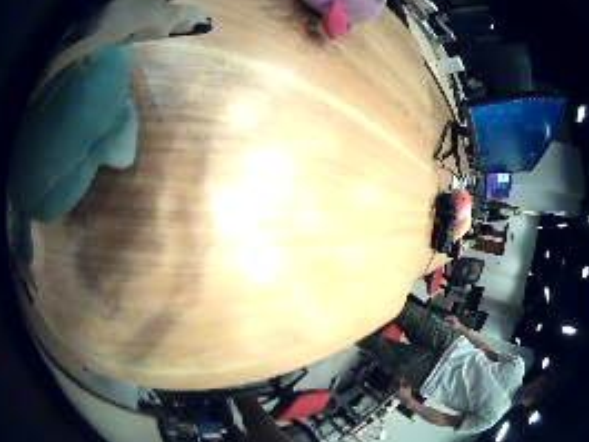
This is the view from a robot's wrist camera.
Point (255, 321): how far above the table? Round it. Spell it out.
Zero centimetres
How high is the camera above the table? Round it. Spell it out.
Twelve centimetres
